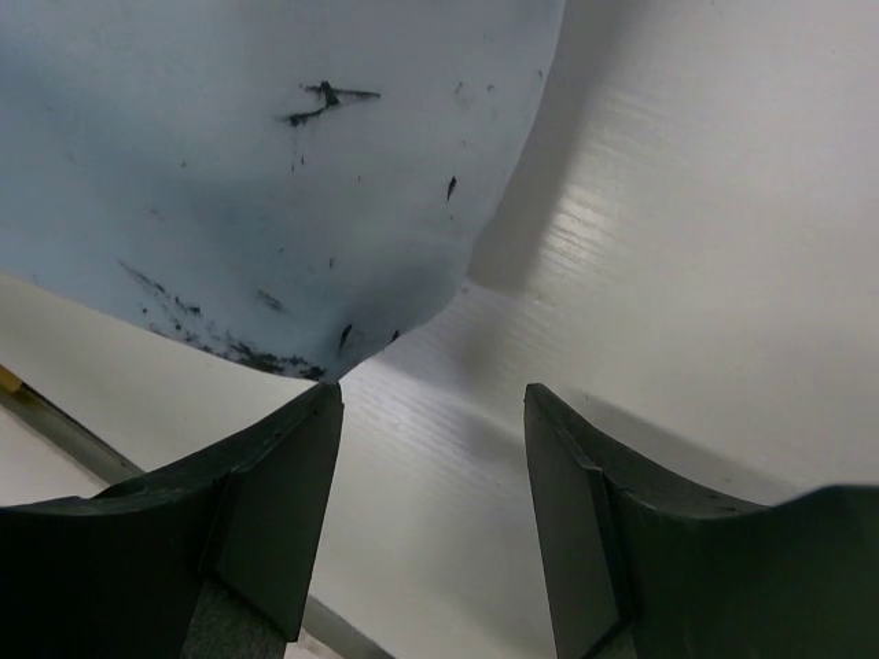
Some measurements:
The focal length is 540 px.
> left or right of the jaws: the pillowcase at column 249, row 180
left
